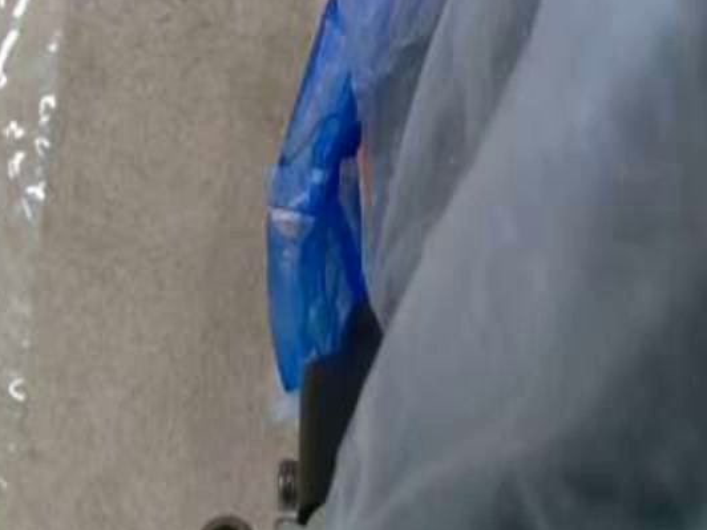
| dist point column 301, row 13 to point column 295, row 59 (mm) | 18 |
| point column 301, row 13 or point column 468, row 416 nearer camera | point column 468, row 416 |
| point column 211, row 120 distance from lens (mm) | 344 |
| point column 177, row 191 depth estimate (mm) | 341 |
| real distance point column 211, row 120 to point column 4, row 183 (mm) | 106 |
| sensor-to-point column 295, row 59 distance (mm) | 353 |
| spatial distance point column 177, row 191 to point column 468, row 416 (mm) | 292 |
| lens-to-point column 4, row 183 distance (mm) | 319 |
